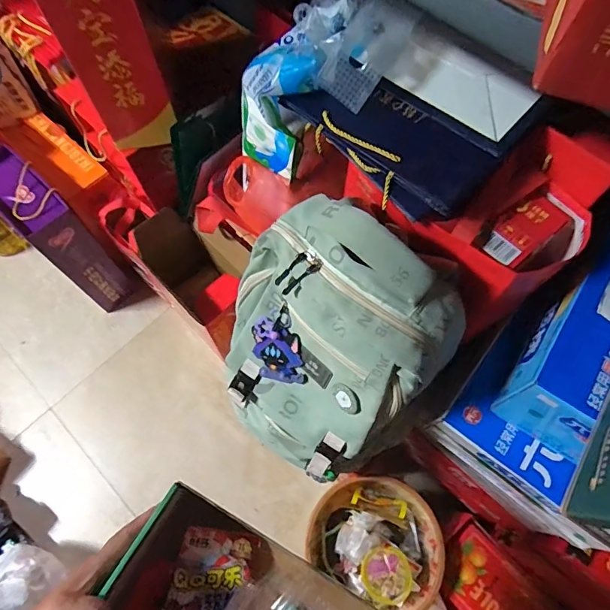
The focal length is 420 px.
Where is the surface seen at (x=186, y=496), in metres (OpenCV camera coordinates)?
(-0.125, 0.202, 0.445)

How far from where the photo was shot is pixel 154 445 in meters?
1.172

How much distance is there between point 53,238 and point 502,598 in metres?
1.244

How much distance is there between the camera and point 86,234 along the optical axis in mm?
1074

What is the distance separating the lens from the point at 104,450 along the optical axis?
1196mm

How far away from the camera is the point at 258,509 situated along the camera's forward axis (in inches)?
44.99

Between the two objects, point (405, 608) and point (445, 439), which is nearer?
point (445, 439)

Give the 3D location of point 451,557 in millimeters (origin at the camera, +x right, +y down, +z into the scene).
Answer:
(305, 527, 878)

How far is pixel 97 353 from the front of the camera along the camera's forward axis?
4.347 ft

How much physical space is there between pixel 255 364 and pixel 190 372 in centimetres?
70.8

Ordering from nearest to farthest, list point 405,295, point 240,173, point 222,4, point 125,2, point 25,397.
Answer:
1. point 405,295
2. point 125,2
3. point 240,173
4. point 222,4
5. point 25,397

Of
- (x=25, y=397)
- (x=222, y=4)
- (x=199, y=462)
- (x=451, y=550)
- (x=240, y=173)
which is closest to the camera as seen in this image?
(x=240, y=173)

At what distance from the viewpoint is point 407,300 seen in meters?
0.444

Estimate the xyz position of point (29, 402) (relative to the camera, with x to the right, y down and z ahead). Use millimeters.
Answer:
(-836, 296, 1280)

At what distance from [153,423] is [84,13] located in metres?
0.971

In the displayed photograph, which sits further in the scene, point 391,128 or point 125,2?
point 125,2

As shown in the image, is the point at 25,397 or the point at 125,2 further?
the point at 25,397

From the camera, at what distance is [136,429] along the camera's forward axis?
1.205m

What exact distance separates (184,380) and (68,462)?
402 millimetres

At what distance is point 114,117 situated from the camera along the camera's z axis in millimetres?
782

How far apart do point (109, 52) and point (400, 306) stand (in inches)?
24.22

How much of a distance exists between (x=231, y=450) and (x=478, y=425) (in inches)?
30.54

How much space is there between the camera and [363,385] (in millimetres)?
498
